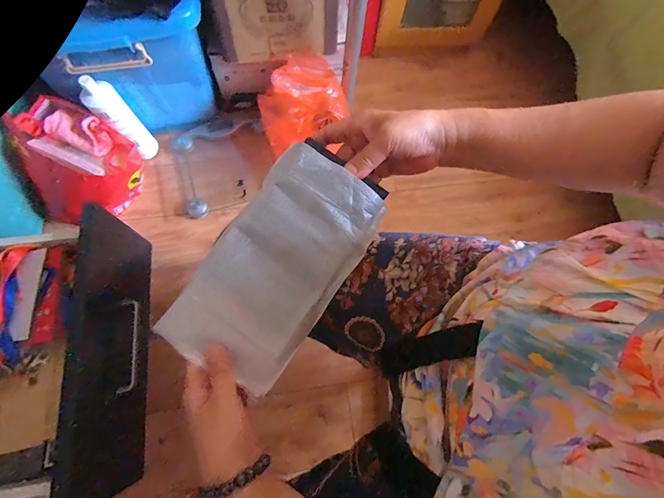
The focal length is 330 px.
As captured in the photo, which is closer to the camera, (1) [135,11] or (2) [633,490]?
(2) [633,490]

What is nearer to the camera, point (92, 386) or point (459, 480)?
point (459, 480)

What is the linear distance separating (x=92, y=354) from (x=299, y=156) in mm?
399

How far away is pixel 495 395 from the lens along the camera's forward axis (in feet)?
0.846

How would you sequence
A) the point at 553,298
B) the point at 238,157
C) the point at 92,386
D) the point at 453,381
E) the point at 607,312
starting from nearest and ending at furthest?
the point at 607,312, the point at 553,298, the point at 453,381, the point at 92,386, the point at 238,157

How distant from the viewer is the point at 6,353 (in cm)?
42.1

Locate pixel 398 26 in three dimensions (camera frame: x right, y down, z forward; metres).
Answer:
(0.208, -0.697, 1.042)

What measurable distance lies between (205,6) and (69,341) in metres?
0.695

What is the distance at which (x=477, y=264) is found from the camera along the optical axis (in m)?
0.400

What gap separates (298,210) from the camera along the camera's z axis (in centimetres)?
33.2

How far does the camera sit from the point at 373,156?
32.7 cm

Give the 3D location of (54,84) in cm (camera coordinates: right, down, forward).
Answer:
(-62.6, -37.0, 75.1)

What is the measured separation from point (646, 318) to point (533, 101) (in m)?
1.126

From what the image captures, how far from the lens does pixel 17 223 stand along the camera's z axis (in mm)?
739

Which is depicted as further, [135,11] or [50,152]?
[50,152]

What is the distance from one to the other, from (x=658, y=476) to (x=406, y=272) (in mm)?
244

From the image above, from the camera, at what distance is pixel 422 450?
0.314m

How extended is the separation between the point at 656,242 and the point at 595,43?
2.921ft

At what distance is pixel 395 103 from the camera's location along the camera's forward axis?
1.112 m

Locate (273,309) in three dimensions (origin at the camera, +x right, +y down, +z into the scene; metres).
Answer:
(-0.059, 0.061, 0.335)

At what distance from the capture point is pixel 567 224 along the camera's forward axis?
951mm

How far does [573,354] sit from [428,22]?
113.0 cm

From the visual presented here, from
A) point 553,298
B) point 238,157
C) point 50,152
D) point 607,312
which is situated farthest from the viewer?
point 238,157
